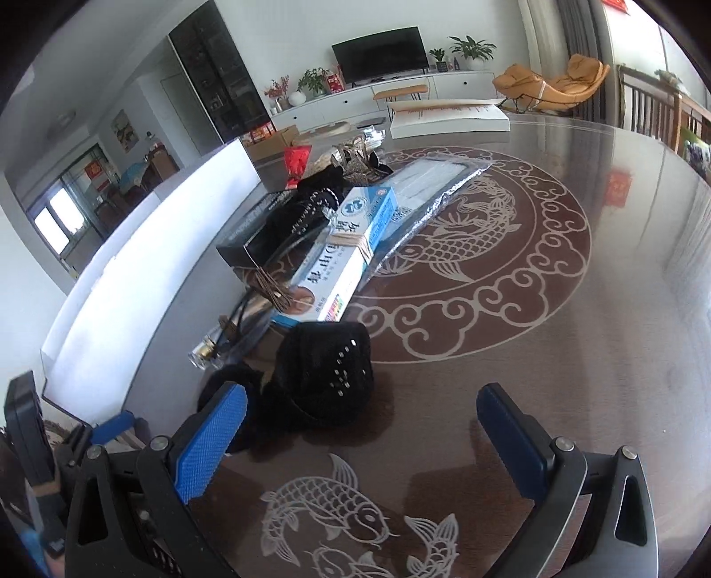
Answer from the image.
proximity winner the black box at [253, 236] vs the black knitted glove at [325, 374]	The black knitted glove
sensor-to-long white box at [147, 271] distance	258 millimetres
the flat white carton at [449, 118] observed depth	356 millimetres
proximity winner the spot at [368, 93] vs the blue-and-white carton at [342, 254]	The blue-and-white carton at [342, 254]
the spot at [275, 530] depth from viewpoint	112 millimetres
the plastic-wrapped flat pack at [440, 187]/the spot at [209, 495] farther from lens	The plastic-wrapped flat pack at [440, 187]
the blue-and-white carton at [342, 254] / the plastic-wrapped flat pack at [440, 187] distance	133 millimetres
